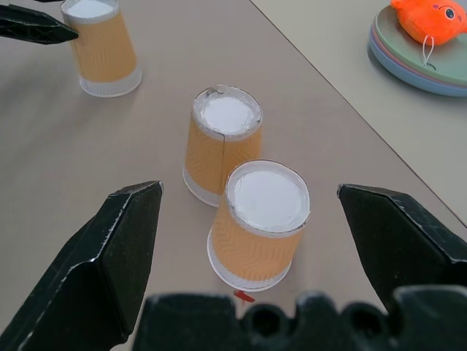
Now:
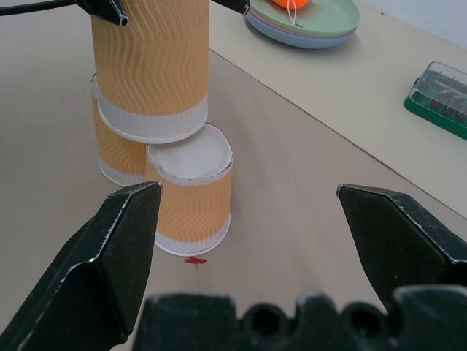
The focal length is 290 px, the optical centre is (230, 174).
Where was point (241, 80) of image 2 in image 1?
[346, 115]
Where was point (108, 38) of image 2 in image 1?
moved
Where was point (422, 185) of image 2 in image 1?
out of view
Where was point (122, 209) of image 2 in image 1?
on the gripper
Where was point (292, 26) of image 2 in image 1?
[421, 67]
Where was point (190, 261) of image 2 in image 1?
[239, 295]
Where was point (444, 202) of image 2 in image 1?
out of view
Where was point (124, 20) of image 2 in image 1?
moved
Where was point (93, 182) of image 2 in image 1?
[174, 187]
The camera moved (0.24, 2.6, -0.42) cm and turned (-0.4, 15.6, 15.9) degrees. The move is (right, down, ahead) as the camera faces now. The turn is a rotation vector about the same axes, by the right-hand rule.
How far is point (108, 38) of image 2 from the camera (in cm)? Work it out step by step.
Match in image 1: it moved, so can't triangulate
Depth by eye ≈ 14.8 cm
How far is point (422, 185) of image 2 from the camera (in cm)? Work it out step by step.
Match in image 1: out of view, so can't triangulate
Depth by eye ≈ 28.8 cm
